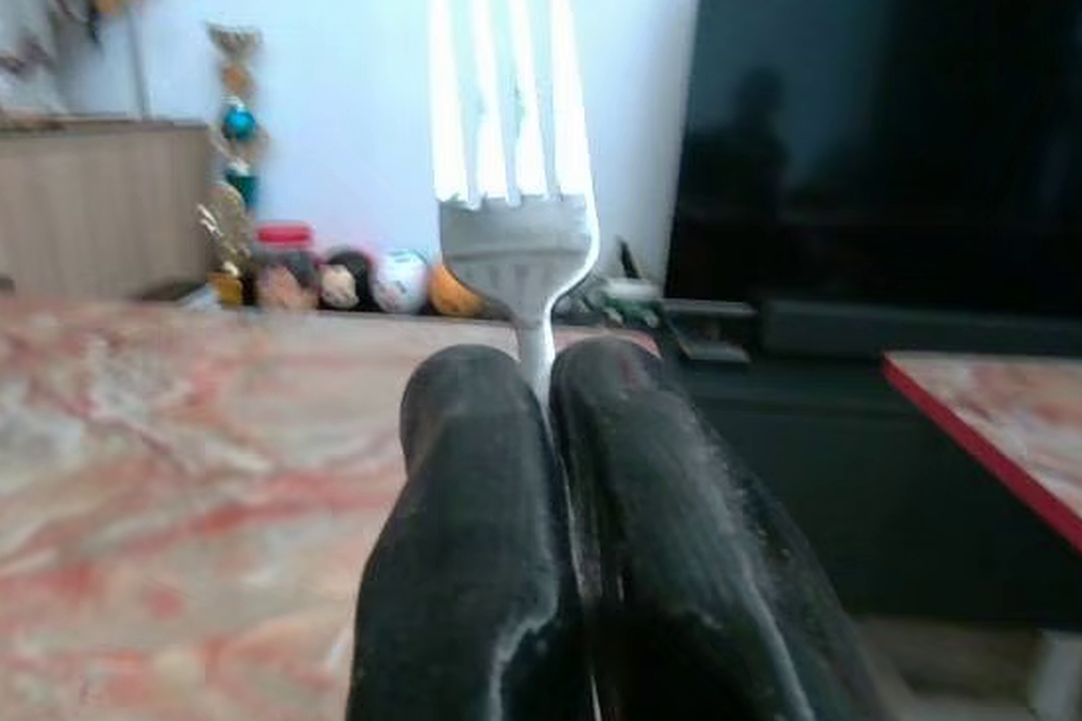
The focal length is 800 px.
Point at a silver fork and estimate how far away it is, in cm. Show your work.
Position in the image: (508, 111)
Edge pixels: (436, 196), (591, 180)
Apparent size = √((591 - 436)² + (196 - 180)²) = 156 px
Actual size ≈ 2.3 cm
Distance = focal length × actual size / apparent size = 800 × 2.3 / 156 = 11.8 cm
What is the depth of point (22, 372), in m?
0.662
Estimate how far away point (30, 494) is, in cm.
46.4
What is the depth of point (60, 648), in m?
0.338
